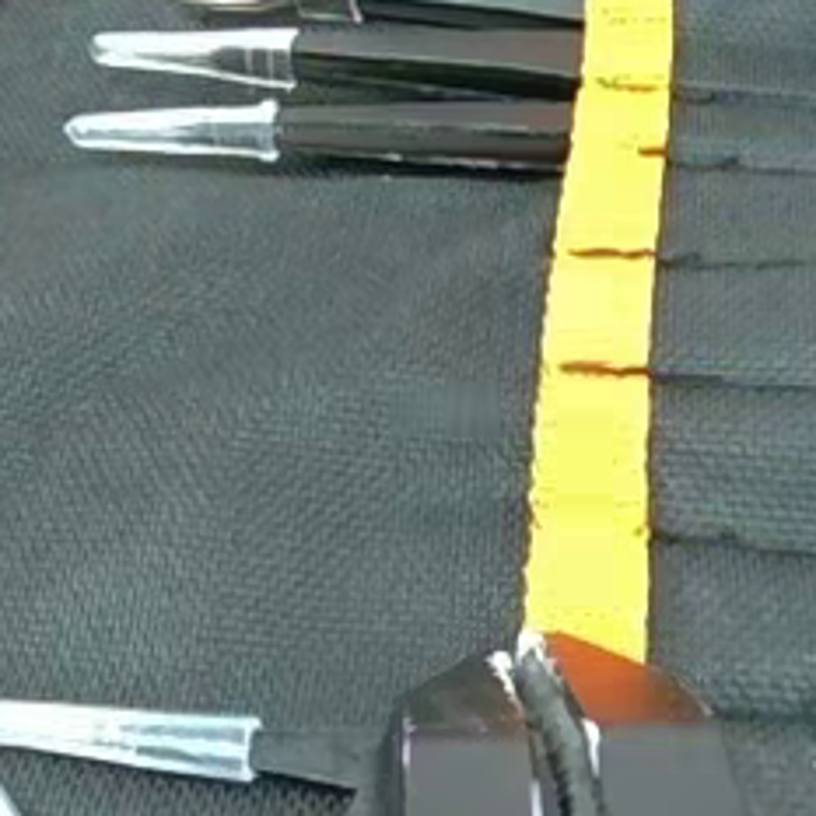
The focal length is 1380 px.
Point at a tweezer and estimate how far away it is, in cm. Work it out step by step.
Position in the image: (509, 134)
Edge pixels: (71, 136), (569, 136)
Apparent span = 569 - 71 = 498 px
True span ≈ 5.9 cm
Depth = focal length * true span / apparent span = 1380 * 5.9 / 498 = 16.3 cm
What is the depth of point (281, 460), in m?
0.127
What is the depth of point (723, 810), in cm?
7.4
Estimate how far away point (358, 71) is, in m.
0.160
